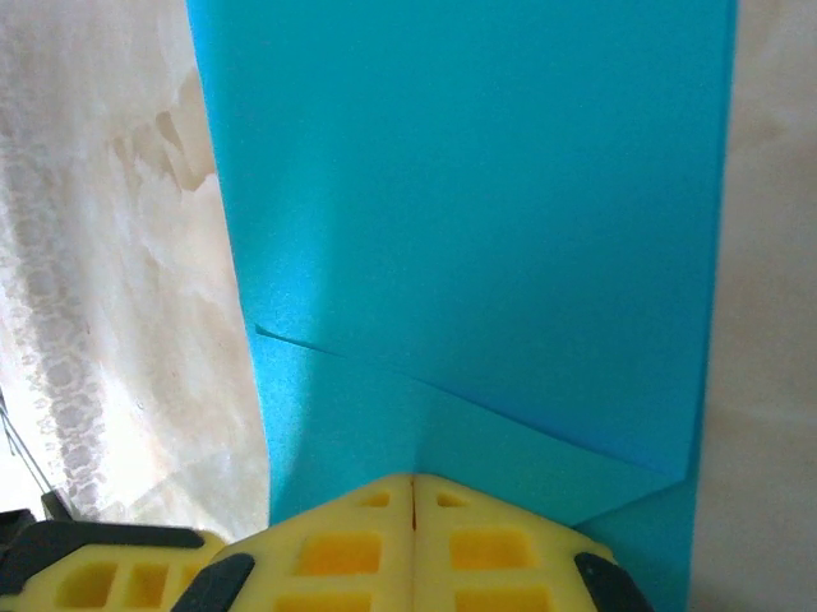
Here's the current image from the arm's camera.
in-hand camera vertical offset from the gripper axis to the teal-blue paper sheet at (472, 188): Up 2.3 in
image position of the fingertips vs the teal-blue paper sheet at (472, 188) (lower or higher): Lower
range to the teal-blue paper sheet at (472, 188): 2.8 in
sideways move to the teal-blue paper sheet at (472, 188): Right 0.3 in
